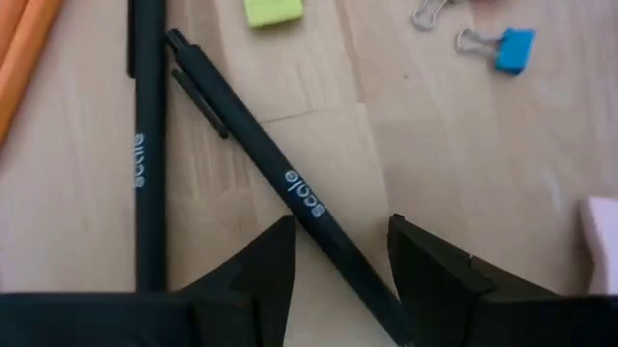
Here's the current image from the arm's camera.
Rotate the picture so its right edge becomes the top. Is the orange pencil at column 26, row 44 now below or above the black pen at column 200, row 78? below
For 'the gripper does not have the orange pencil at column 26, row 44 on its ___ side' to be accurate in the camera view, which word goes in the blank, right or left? right
